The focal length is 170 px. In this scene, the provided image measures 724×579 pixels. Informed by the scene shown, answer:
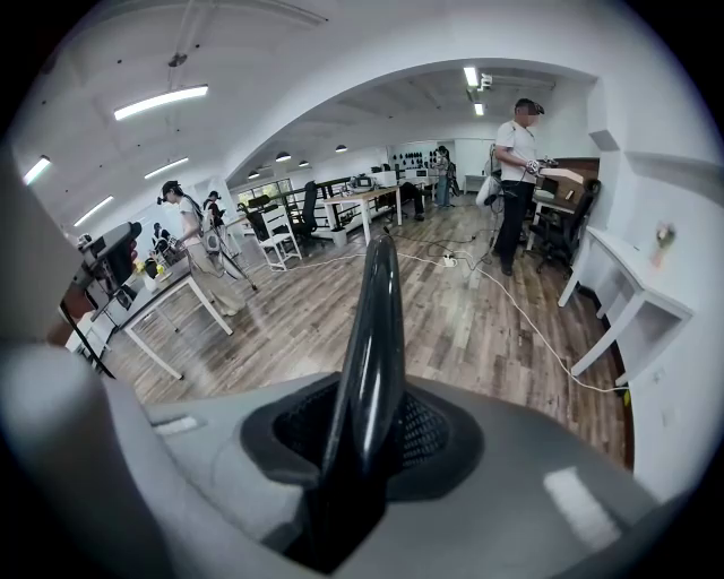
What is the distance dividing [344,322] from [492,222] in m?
3.693

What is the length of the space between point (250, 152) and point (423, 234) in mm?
4375

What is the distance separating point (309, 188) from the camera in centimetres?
258.8

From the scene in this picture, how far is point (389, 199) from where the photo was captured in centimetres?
359.7

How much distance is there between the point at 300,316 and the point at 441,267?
161.4 cm

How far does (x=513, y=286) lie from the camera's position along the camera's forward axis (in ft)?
4.623

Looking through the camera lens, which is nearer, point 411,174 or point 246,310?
point 246,310

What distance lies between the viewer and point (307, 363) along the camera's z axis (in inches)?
45.04

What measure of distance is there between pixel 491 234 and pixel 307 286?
3.039 meters

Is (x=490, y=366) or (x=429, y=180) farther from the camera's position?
(x=429, y=180)

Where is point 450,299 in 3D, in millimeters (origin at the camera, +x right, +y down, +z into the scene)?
(775, 94, 1436)

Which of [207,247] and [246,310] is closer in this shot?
[207,247]

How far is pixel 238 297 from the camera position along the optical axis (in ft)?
5.827

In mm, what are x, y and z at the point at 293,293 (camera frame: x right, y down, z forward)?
(-830, 56, 1902)

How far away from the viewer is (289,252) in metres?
2.830

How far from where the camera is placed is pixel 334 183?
2.770m

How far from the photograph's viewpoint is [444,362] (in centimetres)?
99.3
